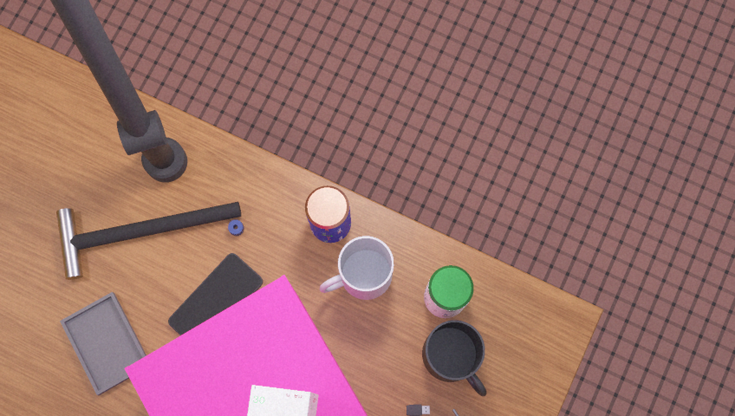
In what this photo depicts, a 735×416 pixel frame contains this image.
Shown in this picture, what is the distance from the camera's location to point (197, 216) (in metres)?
1.447

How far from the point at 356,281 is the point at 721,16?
1.522 meters

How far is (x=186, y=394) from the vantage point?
3.893 feet

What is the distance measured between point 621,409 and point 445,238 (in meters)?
1.009

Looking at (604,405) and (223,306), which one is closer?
(223,306)

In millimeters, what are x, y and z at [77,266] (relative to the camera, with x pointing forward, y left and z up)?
(1435, 454, -92)

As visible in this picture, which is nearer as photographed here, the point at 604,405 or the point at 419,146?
the point at 604,405

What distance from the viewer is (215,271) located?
1445 millimetres

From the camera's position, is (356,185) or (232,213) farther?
(356,185)

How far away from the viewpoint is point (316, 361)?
1195 millimetres

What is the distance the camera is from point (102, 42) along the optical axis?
1.147 metres

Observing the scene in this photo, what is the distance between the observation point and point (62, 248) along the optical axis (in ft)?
4.721

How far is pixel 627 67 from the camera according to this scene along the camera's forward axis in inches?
95.09

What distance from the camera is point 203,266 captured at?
57.31 inches

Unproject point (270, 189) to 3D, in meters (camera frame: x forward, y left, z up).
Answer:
(1.482, 0.156, 0.030)

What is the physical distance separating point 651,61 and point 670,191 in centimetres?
35.4

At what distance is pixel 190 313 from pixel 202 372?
0.252 meters
